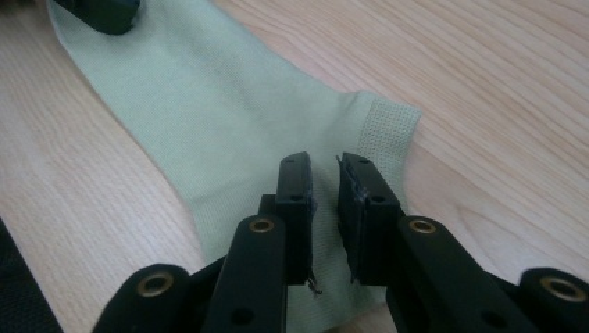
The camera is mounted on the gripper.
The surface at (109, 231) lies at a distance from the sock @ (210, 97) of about 6.1 cm.
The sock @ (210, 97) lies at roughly 11.5 cm from the camera.
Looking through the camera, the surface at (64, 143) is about 12.3 cm away.
